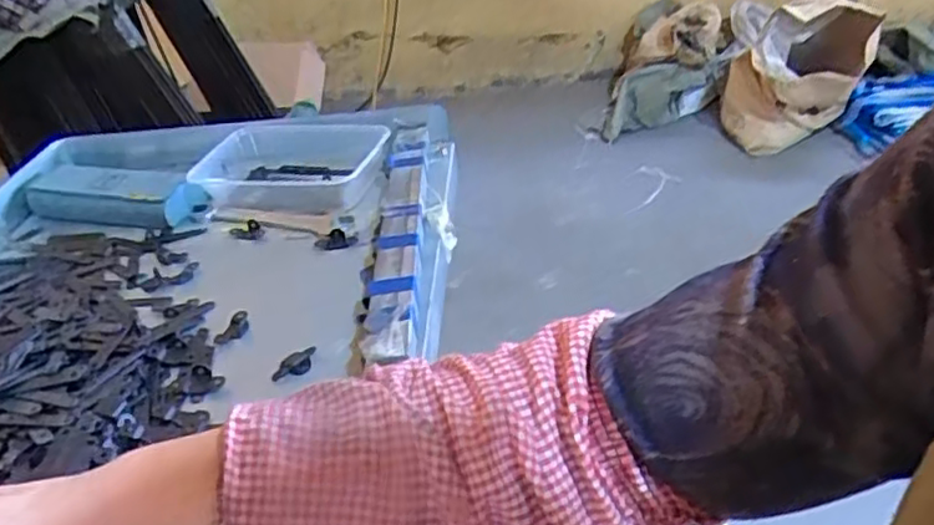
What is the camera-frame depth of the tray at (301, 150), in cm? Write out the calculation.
Edge pixels: (188, 171), (380, 171)
Real size across the line of sight ≈ 17.4 cm
Size in pixels = 380 - 188 = 192 px
Focal length ≈ 760 px
Distance = focal length * real size / size in pixels = 760 * 17.4 / 192 = 68.9 cm
